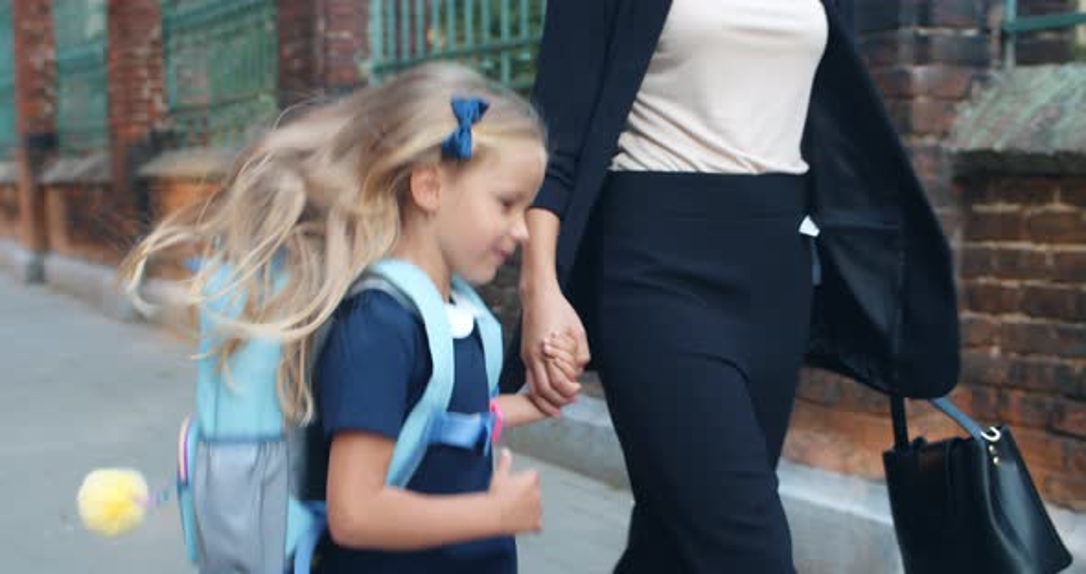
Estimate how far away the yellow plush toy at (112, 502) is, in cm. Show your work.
Opposite edges: (75, 500), (150, 500)
Physical span ~ 10.1 cm
Span in pixels = 150 - 75 = 75 px
Focal length ~ 1310 px
Distance from the camera = focal length * physical span / span in pixels = 1310 * 10.1 / 75 = 176.4 cm
